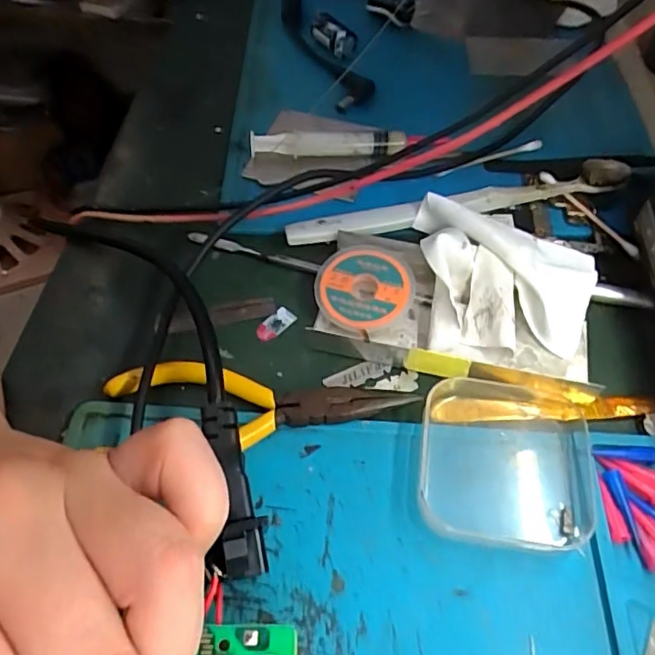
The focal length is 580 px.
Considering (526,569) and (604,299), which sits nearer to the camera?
(526,569)

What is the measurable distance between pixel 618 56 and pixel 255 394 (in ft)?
1.174

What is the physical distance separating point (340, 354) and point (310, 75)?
0.257 meters

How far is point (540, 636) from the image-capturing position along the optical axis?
7.71 inches

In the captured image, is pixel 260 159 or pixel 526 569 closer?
pixel 526 569

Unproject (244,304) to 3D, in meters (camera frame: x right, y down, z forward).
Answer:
(-0.040, -0.011, 0.278)

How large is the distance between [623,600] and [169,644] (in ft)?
0.515

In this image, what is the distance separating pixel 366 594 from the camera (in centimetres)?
20.3

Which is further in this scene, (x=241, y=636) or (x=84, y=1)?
(x=84, y=1)

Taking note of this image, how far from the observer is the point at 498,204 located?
0.996 feet

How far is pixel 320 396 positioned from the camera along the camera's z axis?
24.1 centimetres

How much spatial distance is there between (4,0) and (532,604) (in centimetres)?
115.8

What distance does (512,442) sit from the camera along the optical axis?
0.236m

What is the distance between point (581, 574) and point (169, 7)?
2.912 ft

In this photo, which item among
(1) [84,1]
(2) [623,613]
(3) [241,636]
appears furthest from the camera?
(1) [84,1]

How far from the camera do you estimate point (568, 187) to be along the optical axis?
308 millimetres

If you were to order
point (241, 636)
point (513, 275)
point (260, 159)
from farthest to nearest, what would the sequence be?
1. point (260, 159)
2. point (513, 275)
3. point (241, 636)

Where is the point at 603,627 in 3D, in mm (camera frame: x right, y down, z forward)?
(94, 102, 195)

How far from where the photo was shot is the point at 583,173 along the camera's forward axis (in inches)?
12.03

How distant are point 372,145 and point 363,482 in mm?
193

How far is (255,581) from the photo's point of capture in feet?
0.670

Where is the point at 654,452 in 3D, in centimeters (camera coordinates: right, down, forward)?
(13.1, 5.0, 23.0)

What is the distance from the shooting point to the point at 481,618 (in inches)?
7.88
